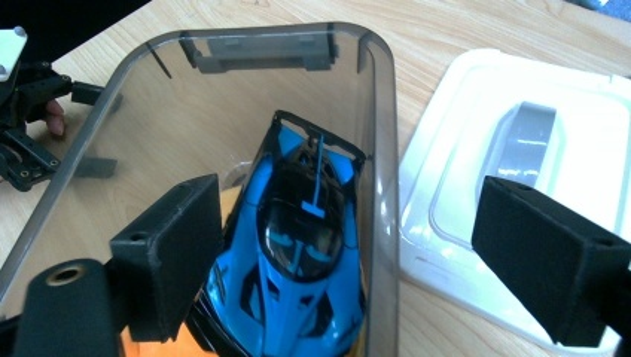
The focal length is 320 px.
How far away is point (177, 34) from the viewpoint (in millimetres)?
203

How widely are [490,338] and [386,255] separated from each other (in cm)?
14.8

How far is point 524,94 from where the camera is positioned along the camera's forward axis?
298 millimetres

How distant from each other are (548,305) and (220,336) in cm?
11.4

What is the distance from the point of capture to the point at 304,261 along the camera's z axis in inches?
5.47

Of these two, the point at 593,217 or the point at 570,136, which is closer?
the point at 593,217

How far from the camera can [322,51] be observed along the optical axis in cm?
19.4

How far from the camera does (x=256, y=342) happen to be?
0.421 feet

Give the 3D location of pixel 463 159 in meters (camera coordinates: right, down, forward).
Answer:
(0.126, -0.016, 0.275)

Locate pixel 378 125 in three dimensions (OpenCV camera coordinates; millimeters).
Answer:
(29, -24, 146)

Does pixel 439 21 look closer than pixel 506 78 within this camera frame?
No

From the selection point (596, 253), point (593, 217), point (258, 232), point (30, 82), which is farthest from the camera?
point (30, 82)

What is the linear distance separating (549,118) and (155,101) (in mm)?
279

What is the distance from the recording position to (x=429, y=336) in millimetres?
216

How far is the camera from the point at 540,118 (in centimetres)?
23.3

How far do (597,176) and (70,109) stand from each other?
52.9cm

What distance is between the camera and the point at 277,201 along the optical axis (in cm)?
15.0

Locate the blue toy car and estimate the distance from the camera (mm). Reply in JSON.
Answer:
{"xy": [298, 246], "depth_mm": 141}
